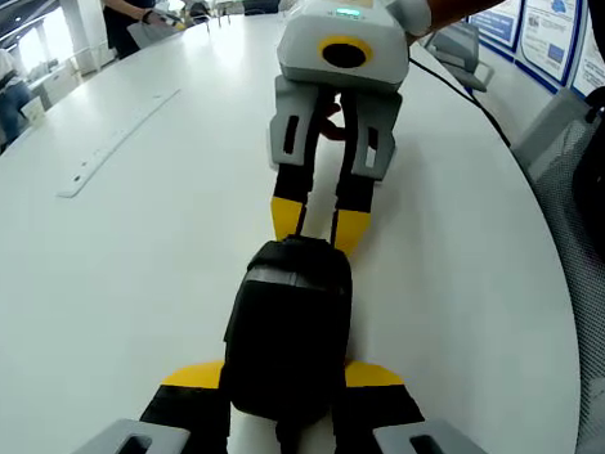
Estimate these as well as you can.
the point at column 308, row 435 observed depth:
12.6 cm.
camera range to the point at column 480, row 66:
190.7 cm.
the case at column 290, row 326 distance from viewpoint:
8.5 cm.
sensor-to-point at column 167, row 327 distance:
16.8 cm.
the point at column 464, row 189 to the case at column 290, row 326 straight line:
26.7 cm.
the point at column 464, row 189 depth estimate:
26.2 cm.
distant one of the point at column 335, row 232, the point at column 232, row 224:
The point at column 232, row 224.
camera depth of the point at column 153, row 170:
27.7 cm.
